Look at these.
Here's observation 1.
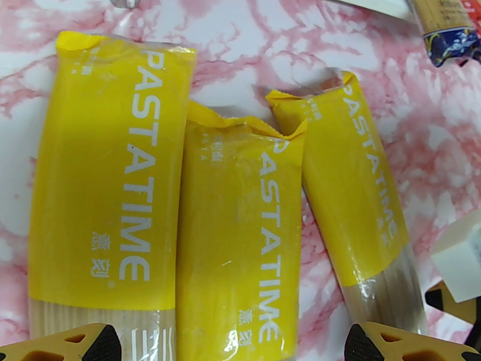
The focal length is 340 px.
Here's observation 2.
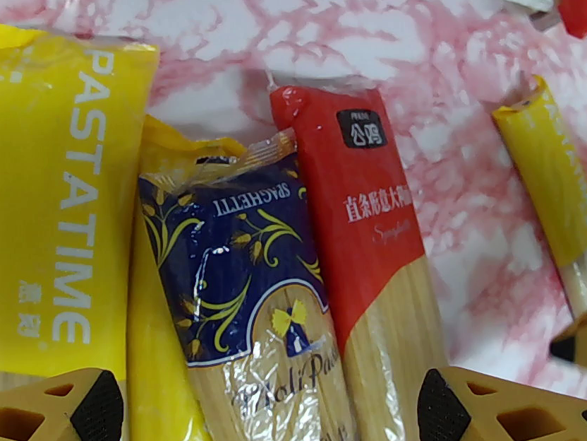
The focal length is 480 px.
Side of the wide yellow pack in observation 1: right.
